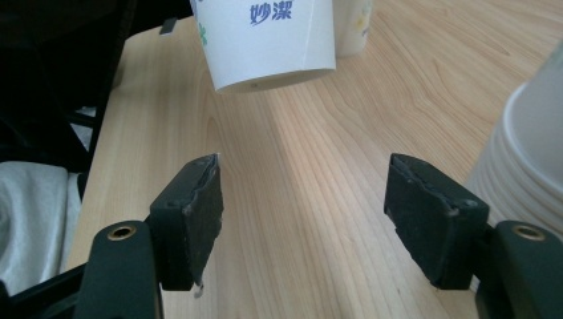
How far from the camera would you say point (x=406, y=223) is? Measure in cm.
Roughly 8.5 centimetres from the viewpoint.
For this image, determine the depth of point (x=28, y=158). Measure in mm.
I'd estimate 346 millimetres.
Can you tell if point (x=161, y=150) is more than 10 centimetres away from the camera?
Yes
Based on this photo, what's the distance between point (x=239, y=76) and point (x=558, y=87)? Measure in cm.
Somewhere around 9.8 centimetres.
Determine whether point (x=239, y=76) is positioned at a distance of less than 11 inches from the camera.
Yes
